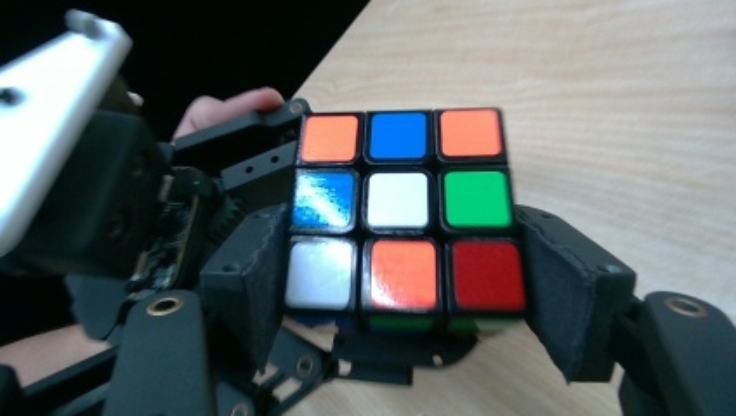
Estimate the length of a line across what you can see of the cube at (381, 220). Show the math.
Actual span ≈ 4.9 cm
Opposite edges: (292, 220), (512, 220)
Span in the image = 512 − 292 = 220 px
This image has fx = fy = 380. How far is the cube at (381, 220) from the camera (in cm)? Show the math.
Depth = focal length × actual span / span in the image = 380 × 4.9 / 220 = 8.5 cm
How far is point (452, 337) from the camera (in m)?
0.101
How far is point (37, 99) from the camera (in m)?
0.082
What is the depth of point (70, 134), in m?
0.081
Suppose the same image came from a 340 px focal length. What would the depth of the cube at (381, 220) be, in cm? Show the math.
Depth = focal length × actual span / span in the image = 340 × 4.9 / 220 = 7.6 cm
